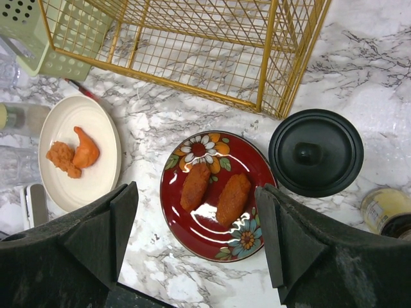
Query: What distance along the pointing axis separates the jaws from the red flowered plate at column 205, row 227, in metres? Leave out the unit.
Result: 0.056
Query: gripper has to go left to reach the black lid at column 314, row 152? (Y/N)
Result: N
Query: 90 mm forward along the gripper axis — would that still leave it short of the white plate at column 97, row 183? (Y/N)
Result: Y
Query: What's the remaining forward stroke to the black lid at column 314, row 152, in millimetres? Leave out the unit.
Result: 9
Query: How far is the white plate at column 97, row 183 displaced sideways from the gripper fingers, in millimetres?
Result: 179 left
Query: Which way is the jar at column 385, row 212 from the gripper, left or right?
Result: right
